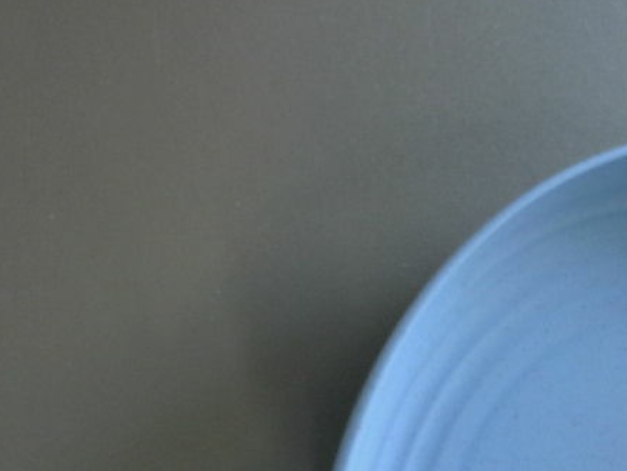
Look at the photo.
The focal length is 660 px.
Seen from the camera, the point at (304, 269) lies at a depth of 179 mm.
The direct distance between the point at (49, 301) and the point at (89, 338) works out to 14 mm.
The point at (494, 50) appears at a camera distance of 195 mm.
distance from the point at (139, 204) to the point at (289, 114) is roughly 47 mm
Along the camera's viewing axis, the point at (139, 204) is 170 mm out.
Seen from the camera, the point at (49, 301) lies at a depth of 163 mm.
